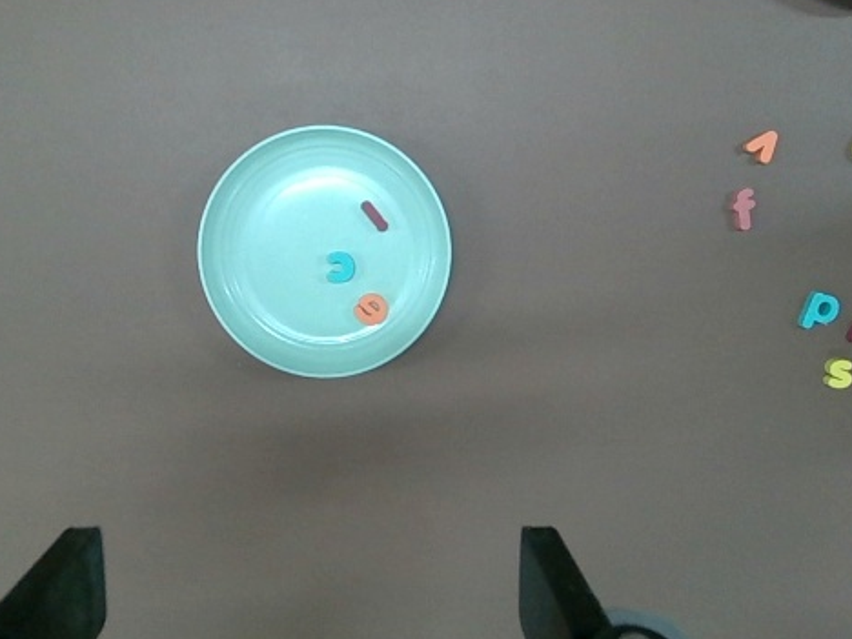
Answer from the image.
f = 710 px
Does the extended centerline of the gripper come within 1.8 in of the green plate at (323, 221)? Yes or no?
No
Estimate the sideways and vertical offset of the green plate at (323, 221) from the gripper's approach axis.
0.019 m to the left / 0.070 m up
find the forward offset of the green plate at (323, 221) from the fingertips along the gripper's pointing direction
0.408 m
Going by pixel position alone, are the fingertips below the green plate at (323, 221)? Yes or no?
Yes
